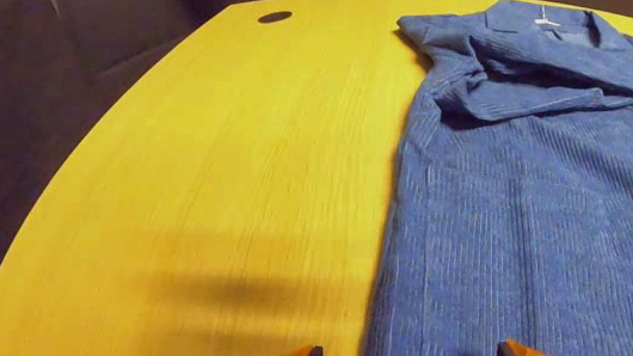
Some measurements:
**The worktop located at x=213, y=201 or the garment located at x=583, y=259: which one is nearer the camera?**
garment

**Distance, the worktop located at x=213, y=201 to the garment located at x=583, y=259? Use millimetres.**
237

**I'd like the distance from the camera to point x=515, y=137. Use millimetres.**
247

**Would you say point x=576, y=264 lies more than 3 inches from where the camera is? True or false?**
True

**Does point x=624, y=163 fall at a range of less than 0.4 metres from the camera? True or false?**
True

